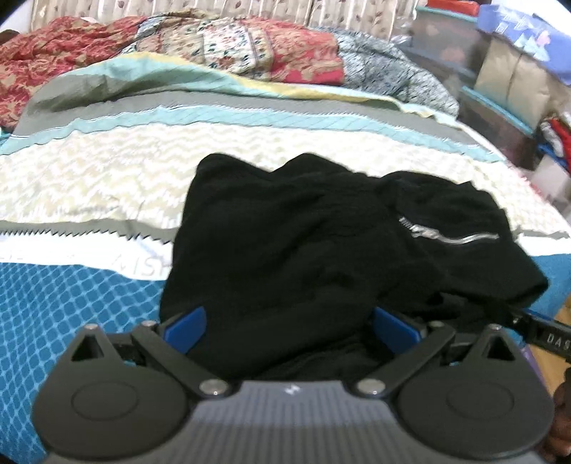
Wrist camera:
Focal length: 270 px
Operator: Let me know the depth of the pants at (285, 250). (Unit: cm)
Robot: 19.3
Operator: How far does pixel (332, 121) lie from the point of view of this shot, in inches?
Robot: 19.8
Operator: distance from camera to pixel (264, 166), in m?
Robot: 0.347
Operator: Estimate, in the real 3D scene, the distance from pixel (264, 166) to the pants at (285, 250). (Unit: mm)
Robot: 193
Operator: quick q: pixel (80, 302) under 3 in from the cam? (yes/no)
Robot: No.
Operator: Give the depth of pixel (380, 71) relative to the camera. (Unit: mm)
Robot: 713
